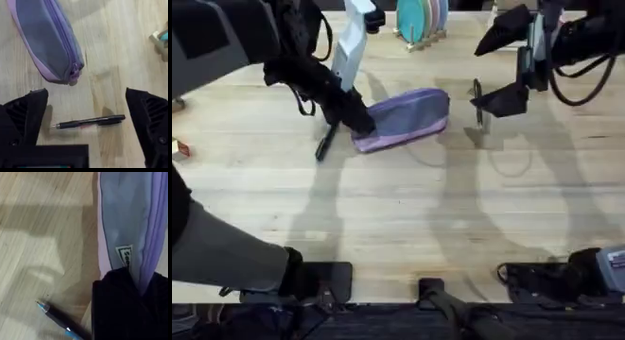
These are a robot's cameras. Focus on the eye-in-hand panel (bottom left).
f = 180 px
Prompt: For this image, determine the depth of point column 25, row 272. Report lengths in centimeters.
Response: 23.2cm

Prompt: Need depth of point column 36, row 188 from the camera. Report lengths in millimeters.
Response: 226mm

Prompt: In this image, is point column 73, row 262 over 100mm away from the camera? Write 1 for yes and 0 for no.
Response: 1

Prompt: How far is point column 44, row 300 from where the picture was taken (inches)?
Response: 9.4in

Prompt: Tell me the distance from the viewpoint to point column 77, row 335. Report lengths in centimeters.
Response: 24.3cm

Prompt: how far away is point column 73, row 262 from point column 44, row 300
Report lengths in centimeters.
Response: 6.2cm

